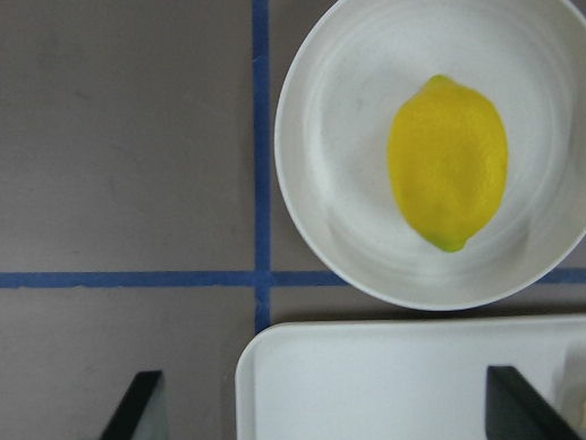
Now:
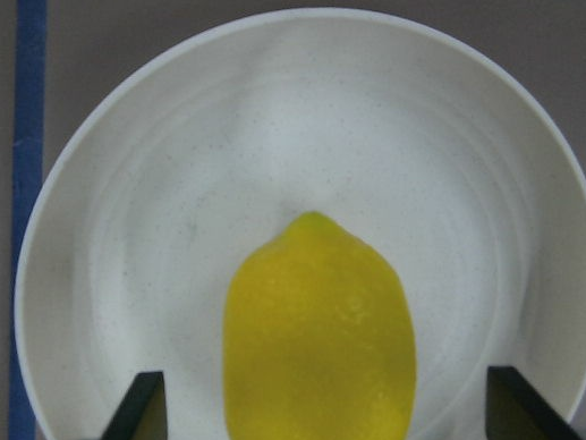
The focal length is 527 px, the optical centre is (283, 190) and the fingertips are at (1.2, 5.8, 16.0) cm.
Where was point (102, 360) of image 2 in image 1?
[312, 185]
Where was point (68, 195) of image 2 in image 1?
[296, 83]
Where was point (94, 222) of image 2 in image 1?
[305, 101]
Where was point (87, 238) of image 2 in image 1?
[302, 111]
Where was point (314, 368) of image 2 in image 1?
[451, 148]
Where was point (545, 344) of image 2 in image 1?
out of view
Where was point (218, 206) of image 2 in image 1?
[374, 87]
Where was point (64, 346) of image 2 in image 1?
[294, 175]
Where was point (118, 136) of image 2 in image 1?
[319, 47]
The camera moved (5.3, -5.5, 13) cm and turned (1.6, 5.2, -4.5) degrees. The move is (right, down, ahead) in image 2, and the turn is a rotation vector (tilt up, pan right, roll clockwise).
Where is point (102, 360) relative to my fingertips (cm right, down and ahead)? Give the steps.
In image 1: (312, 185)
Lens distortion: small
Without the rotation = (312, 185) rotated by (-1.6, -5.2, 4.5) degrees = (264, 200)
Disparity in x = 264 - 102 = 162 px
Pixels from centre = 264 - 283 = -19 px
Depth = (focal length × move right - pixels from centre × move ahead) / disparity = (527 × 5.3 - (-19) × 13) / 162 = (2793.1 - (-247)) / 162 = 3040.1 / 162 = 18.8 cm
Right of the camera = (x - centre x) × depth / focal length = (102 - 283) × 18.8 / 527 = -6.5 cm
Down from the camera = (y - centre y) × depth / focal length = (360 - 190) × 18.8 / 527 = 6.1 cm
Offset = (right, down, depth) - fingertips = (-6.5, 6.1, 18.8) - (1.2, 5.8, 16.0) = (-7.7, 0.3, 2.8) cm
Would closing now pinch that exact spot? no
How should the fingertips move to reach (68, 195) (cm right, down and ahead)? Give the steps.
In image 1: (296, 83)
Lens distortion: small
Without the rotation = (296, 83) rotated by (-1.6, -5.2, 4.5) degrees = (256, 98)
Disparity in x = 256 - 68 = 188 px
Pixels from centre = 256 - 283 = -27 px
Depth = (focal length × move right - pixels from centre × move ahead) / disparity = (527 × 5.3 - (-27) × 13) / 188 = (2793.1 - (-351)) / 188 = 3144.1 / 188 = 16.7 cm
Right of the camera = (x - centre x) × depth / focal length = (68 - 283) × 16.7 / 527 = -6.8 cm
Down from the camera = (y - centre y) × depth / focal length = (195 - 190) × 16.7 / 527 = 0.2 cm
Offset = (right, down, depth) - fingertips = (-6.8, 0.2, 16.7) - (1.2, 5.8, 16.0) = (-8.0, -5.6, 0.7) cm
Would closing now pinch that exact spot? no
